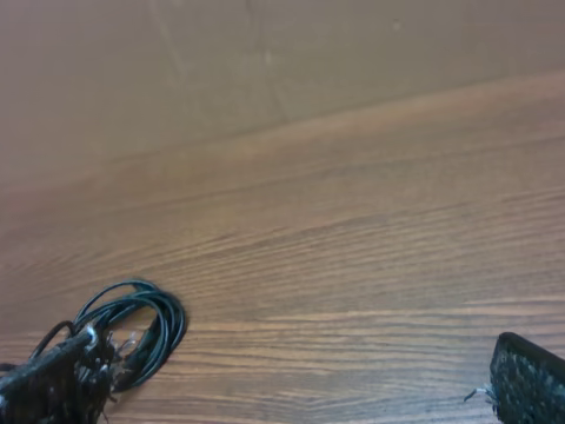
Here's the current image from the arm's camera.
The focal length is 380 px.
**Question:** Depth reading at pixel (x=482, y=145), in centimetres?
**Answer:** 43.4 cm

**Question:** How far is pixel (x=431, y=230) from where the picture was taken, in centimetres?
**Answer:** 36.5 cm

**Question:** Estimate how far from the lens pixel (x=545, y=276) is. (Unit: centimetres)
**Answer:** 29.0 cm

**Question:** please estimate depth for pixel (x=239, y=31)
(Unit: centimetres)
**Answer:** 55.9 cm

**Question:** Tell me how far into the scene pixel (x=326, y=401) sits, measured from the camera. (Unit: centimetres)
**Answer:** 27.8 cm

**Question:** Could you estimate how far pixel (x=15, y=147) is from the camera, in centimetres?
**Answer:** 77.8 cm

